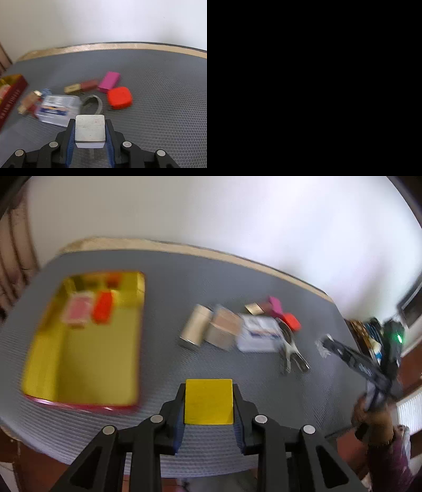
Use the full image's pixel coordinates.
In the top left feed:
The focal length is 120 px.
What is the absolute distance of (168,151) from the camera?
0.478 ft

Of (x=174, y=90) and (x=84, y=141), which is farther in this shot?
(x=174, y=90)

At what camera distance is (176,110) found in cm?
19.7

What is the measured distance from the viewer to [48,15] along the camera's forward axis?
443 millimetres

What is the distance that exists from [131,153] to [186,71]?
306 millimetres

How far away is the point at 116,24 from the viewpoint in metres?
0.422

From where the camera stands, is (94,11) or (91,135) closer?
(91,135)

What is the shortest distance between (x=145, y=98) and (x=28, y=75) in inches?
17.88

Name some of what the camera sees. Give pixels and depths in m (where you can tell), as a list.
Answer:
- pink block [109, 82]: 0.267 m
- red square tape [120, 97]: 0.225 m
- clear plastic case [58, 109]
- white cube [90, 128]: 0.103 m
- tin [11, 100]: 0.286 m

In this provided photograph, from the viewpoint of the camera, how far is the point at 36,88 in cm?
34.0

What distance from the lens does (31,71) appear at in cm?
43.7

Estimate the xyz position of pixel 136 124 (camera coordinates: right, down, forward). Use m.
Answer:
(0.062, 0.073, 0.196)

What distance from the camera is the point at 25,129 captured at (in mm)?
223

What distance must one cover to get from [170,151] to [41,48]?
2.491ft

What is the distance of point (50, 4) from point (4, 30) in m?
0.503

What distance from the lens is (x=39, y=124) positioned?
0.754 ft

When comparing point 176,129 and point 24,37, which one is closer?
point 176,129

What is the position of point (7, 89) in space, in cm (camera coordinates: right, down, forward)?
(-36.6, 1.1, 33.1)
